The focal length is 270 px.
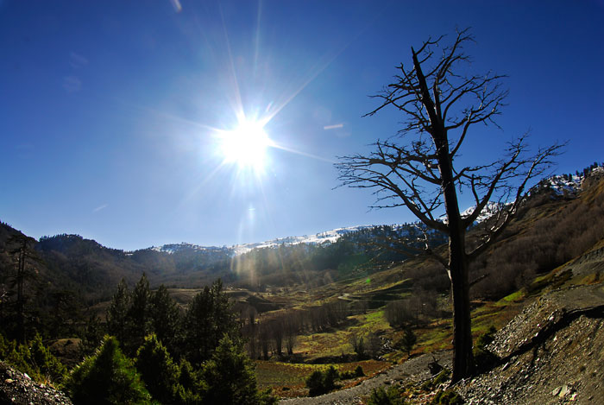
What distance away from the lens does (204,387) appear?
10.8 metres

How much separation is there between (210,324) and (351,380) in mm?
21107

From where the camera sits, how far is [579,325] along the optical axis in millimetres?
5758

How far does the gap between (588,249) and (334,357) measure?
7513cm

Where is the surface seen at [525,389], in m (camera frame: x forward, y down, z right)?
(5.43, 3.80, 4.53)

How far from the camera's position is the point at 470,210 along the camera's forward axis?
8.05m

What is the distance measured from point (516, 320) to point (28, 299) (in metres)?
39.9

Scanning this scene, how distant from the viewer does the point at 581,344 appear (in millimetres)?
5227

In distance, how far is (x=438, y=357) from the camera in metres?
27.4

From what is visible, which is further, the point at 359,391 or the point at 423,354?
the point at 423,354

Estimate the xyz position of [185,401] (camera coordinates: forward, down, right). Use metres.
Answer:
(10.45, 7.76, -4.54)

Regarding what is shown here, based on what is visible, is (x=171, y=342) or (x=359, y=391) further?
(x=171, y=342)

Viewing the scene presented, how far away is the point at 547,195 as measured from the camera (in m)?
8.20

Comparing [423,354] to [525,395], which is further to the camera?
[423,354]

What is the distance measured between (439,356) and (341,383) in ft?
47.3

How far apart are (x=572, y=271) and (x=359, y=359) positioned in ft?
155

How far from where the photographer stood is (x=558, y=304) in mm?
7723

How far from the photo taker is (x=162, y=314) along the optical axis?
3600 centimetres

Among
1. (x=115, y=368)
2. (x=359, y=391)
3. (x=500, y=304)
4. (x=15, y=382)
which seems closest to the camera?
(x=15, y=382)

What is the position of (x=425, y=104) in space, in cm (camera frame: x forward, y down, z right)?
(768, -283, 356)

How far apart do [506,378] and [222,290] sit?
34.1 meters

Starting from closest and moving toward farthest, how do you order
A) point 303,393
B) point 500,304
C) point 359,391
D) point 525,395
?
point 525,395 < point 359,391 < point 303,393 < point 500,304

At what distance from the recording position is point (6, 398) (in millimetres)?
3023
